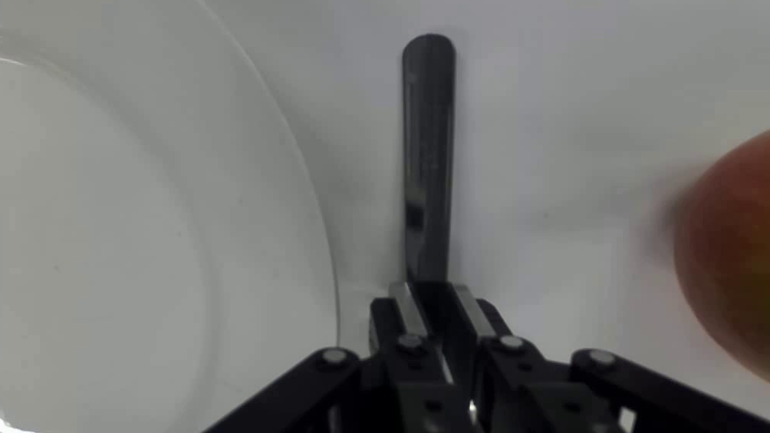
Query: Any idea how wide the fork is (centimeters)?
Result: Around 1.6 centimeters
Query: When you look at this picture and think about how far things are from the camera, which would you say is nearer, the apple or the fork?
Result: The apple
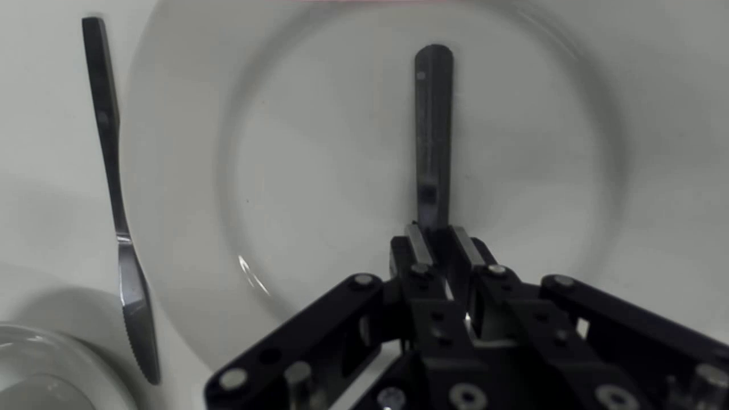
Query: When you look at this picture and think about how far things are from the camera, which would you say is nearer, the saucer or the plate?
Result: The plate
